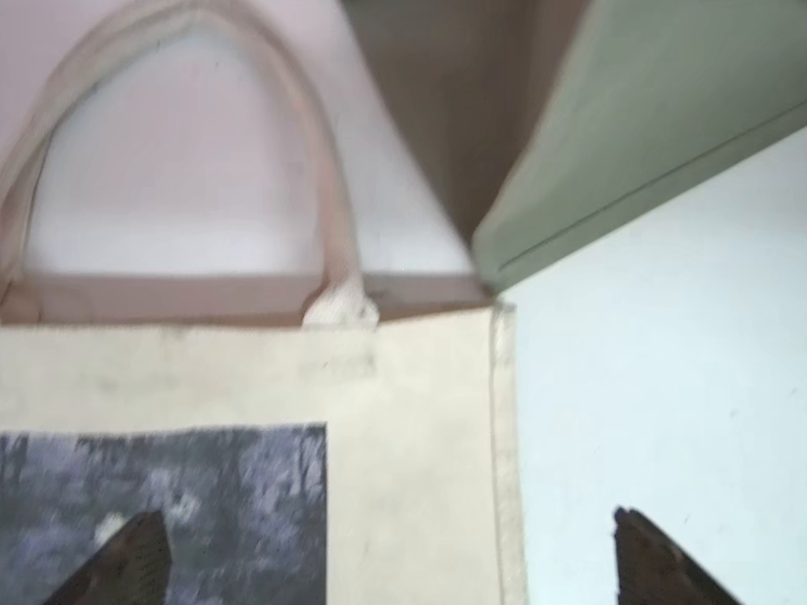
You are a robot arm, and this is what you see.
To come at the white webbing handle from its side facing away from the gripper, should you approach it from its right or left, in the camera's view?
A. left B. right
A.
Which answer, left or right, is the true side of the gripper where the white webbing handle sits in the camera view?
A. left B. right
A.
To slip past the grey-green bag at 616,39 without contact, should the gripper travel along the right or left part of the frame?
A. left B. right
A.
